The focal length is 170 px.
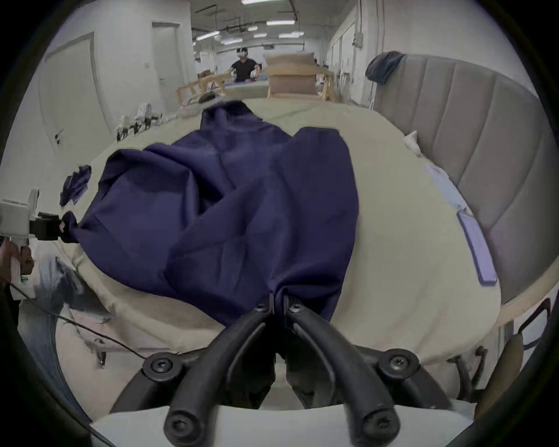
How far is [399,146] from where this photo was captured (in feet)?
1.260

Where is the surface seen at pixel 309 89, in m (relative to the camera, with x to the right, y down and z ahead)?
(0.241, -1.080, 1.031)

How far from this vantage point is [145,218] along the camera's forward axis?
201mm

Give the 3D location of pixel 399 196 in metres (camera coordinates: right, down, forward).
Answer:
(0.211, -0.049, 0.241)

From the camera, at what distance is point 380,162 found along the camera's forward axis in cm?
31.0

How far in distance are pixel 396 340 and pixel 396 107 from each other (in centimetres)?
84.8

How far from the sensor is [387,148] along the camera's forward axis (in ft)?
1.199

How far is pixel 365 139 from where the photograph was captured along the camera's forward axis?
1.284ft

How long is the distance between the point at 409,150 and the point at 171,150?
0.627 meters

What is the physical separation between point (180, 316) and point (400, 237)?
0.942 ft

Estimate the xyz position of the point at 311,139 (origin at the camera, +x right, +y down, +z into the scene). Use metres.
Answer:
(0.063, -0.168, 0.298)

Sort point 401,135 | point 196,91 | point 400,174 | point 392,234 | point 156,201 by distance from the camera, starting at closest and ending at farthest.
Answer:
1. point 392,234
2. point 156,201
3. point 400,174
4. point 401,135
5. point 196,91

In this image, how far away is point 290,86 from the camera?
3.364 feet

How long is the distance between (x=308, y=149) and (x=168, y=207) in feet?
0.829

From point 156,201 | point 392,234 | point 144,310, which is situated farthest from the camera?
point 156,201

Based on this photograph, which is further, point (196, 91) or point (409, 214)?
point (196, 91)

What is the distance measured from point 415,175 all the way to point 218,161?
0.417m

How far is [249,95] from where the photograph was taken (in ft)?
5.228

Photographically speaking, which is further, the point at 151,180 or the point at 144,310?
the point at 151,180

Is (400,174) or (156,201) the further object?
(400,174)

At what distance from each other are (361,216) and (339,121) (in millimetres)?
454

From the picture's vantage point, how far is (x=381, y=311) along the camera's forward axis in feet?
0.442

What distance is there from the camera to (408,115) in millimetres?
425
